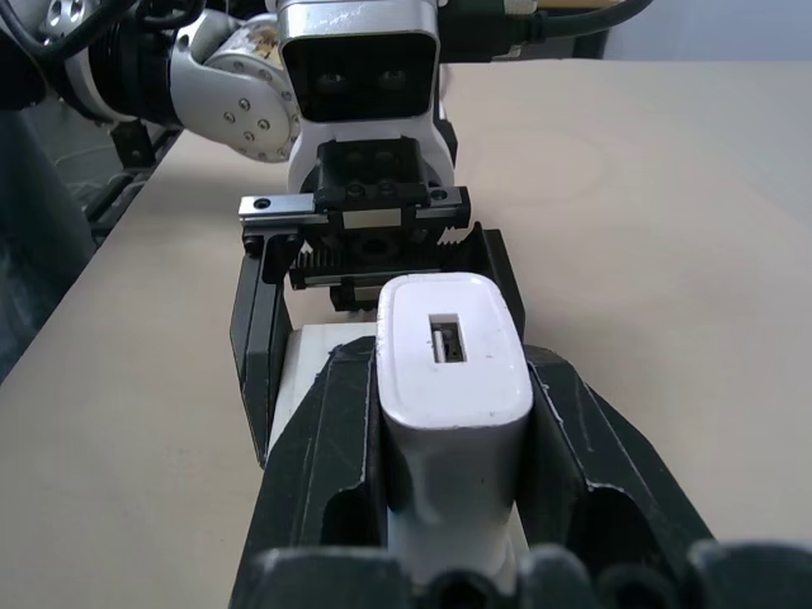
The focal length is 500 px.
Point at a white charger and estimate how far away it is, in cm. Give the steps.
Position in the image: (454, 392)
Endpoints: (388, 430), (523, 430)
Span in pixels = 523 - 388 = 135 px
Physical span ≈ 1.9 cm
Distance from the camera = focal length × physical span / span in pixels = 500 × 1.9 / 135 = 7.0 cm
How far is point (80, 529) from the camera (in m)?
0.14
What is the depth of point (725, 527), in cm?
13.8
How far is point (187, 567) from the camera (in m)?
0.13
